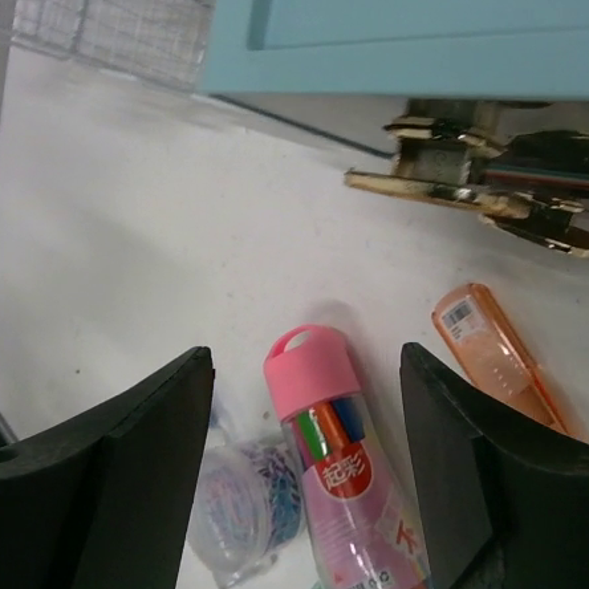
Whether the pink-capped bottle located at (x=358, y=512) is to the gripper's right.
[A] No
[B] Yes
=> B
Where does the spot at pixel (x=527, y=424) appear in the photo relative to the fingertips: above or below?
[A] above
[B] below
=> B
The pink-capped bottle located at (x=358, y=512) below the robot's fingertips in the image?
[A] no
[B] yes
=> B
